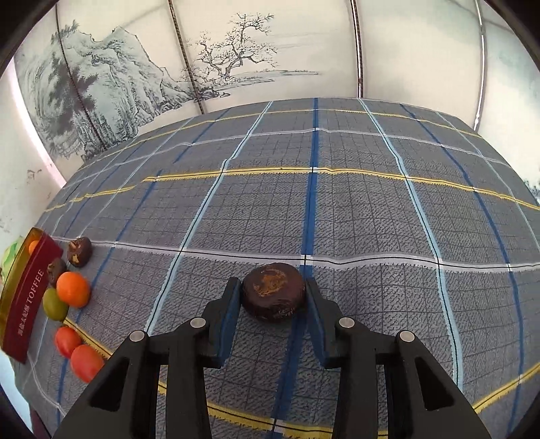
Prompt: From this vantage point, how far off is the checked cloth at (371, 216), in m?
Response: 0.158 m

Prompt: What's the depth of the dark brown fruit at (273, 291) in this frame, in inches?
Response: 4.2 in

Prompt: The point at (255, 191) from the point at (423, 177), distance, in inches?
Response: 7.3 in

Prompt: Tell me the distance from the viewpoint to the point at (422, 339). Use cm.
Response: 8.8 cm

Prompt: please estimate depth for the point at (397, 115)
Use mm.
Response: 305 mm

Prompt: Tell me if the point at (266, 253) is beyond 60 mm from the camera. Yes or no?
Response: yes

